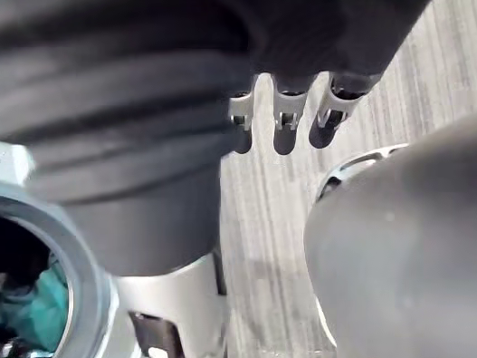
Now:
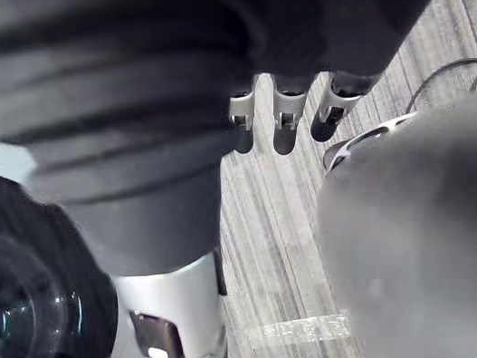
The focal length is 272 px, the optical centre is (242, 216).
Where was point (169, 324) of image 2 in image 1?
on the gripper
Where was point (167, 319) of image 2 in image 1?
on the gripper
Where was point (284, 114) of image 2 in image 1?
on the gripper
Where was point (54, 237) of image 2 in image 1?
hidden
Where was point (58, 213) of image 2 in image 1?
hidden
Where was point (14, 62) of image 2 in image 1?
on the gripper
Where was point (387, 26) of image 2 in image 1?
on the gripper
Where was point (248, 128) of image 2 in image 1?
on the gripper
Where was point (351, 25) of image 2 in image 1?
on the gripper
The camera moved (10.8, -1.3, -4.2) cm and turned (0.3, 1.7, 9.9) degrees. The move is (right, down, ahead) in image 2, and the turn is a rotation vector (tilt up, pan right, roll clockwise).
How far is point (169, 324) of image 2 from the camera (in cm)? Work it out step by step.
Same point in image 1: it moves with the camera, so can't triangulate
Depth: about 6.1 cm
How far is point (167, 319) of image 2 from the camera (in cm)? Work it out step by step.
Same point in image 1: it moves with the camera, so can't triangulate
Depth: about 6.1 cm
